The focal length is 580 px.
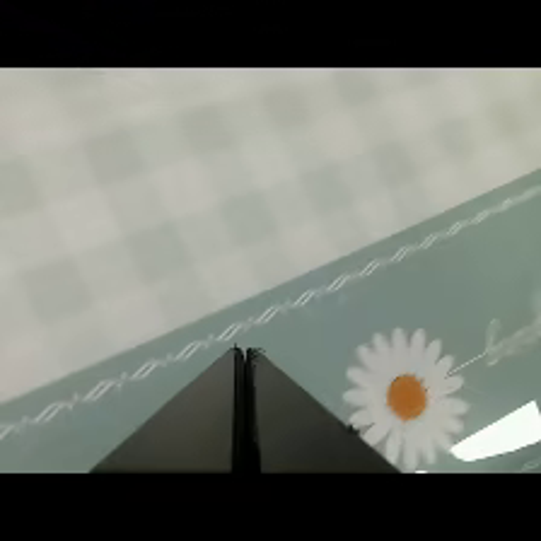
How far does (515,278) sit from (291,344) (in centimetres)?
24.9

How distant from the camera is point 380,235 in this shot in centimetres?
50.7

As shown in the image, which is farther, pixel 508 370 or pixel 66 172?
pixel 508 370

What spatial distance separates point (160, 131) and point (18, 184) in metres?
0.112

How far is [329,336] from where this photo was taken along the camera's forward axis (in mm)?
473

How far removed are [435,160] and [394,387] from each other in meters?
0.213

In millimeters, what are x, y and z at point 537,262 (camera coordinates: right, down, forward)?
(282, -18, 573)

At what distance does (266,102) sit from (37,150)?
7.33 inches

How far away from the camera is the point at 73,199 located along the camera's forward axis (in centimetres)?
40.8

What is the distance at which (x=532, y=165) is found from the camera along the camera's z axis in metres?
0.583

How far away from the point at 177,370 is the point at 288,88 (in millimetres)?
251

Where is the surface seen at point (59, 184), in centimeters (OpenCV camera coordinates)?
(-13.4, -6.7, 40.5)

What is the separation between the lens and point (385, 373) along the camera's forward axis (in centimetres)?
48.8

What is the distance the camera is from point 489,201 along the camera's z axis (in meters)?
0.556

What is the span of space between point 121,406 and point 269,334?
0.124 metres

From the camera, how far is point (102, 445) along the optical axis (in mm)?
394

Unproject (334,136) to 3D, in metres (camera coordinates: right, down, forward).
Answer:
(0.071, -0.124, 0.498)

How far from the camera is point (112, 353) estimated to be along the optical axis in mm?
405

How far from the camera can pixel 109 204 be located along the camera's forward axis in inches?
16.44

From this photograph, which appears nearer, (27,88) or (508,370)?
(27,88)
